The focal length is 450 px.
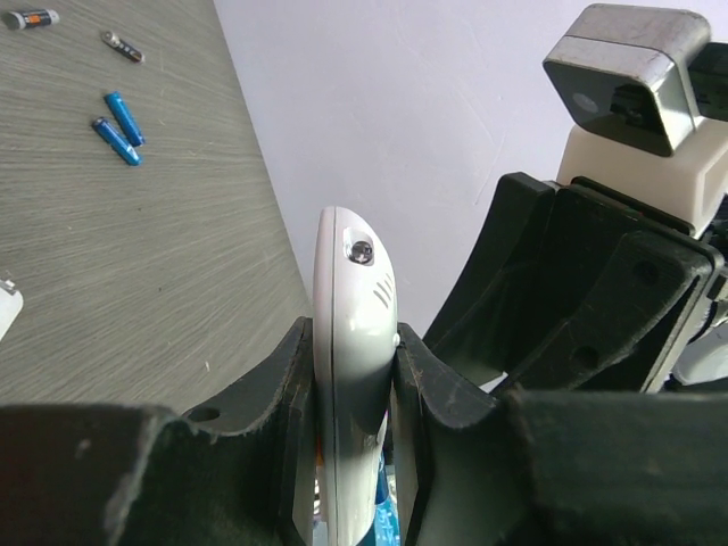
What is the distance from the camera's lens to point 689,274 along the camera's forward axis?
0.126 meters

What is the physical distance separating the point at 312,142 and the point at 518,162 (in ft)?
1.073

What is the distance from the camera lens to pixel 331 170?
0.720 meters

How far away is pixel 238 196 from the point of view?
1.837 ft

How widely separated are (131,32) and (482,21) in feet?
1.606

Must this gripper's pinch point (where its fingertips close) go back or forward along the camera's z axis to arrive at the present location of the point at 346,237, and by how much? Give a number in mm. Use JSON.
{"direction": "back", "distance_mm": 42}

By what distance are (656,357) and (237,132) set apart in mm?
588

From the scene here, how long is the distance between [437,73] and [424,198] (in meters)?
0.190

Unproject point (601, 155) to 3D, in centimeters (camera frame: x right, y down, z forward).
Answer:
(8.7, -4.4, 16.4)

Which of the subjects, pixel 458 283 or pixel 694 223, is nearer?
pixel 694 223

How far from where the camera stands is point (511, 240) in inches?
6.85

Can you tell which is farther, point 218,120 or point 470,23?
point 470,23

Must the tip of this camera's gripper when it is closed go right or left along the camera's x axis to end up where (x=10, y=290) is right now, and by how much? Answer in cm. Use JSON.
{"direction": "left", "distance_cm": 17.2}

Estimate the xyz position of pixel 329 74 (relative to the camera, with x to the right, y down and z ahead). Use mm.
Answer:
(-56, -312, 690)

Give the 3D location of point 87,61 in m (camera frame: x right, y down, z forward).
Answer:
(-0.211, -0.162, 0.335)

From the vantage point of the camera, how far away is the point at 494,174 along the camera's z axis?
705mm

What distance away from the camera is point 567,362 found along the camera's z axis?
5.81 inches

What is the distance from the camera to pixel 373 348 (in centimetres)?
10.1

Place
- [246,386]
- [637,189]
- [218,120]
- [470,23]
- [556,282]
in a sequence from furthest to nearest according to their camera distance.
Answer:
1. [470,23]
2. [218,120]
3. [556,282]
4. [637,189]
5. [246,386]

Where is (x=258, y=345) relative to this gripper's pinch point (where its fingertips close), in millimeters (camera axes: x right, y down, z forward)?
(-117, 61, 356)

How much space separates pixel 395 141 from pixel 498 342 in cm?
55.8

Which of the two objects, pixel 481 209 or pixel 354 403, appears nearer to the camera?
pixel 354 403

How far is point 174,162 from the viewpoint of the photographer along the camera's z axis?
0.426m

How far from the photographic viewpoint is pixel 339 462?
10.8cm

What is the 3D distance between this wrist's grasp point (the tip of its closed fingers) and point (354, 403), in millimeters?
47

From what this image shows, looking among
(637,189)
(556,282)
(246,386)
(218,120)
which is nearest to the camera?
(246,386)

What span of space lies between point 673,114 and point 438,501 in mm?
132
